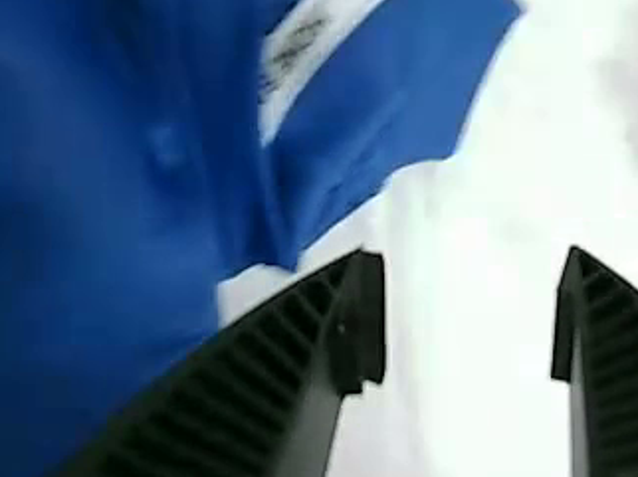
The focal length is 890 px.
distance from camera to the spot at (4, 250), in cm? Just the number.
13.6
Check which of the spot at (625, 418) and the spot at (30, 52) is farther from the camera.
spot at (30, 52)
Between the blue shirt located at (48, 76) and the spot at (413, 248), how far is it, in cm? Just the number.
8.8
The spot at (625, 418) to the spot at (30, 52), how far, in cm? Just the number.
10.1
Which of these two is further from the camera: the spot at (403, 460), the spot at (209, 48)?
spot at (403, 460)
How much distance lies between the spot at (403, 460) and the spot at (353, 2), point to point, in cm? Just the number.
11.9
For the log: distance between the spot at (209, 48) and the spot at (4, 250), in cm? Just the number.
4.9
what depth is the blue shirt located at (48, 76) at
(Unit: cm) Just the number.
14.0
